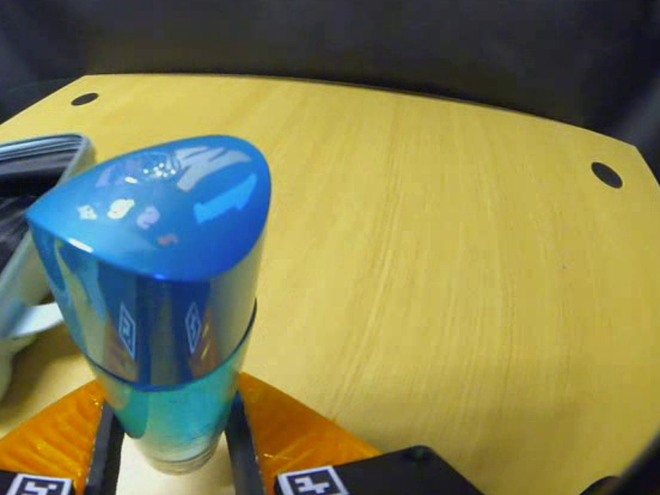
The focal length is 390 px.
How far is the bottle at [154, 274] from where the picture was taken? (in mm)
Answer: 49 millimetres
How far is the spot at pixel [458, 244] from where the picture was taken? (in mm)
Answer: 332 millimetres
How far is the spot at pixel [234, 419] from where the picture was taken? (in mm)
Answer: 111 millimetres
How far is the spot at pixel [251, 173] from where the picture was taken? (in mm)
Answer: 67 millimetres
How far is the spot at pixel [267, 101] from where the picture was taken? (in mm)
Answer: 525 millimetres
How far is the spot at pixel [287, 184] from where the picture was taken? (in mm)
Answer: 379 millimetres
